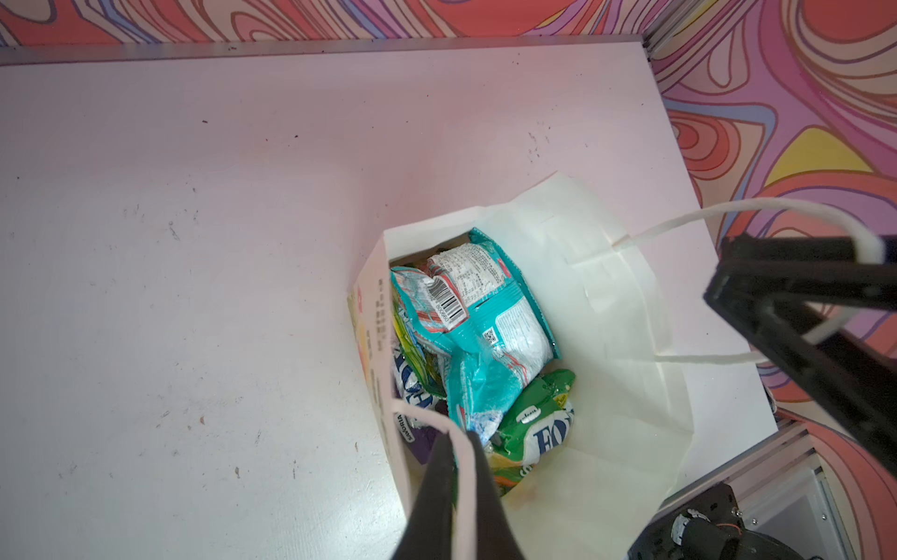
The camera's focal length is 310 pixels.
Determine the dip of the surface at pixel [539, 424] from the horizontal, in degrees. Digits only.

10

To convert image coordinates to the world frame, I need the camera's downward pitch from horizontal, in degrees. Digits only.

73

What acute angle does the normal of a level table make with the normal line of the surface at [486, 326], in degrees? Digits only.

5

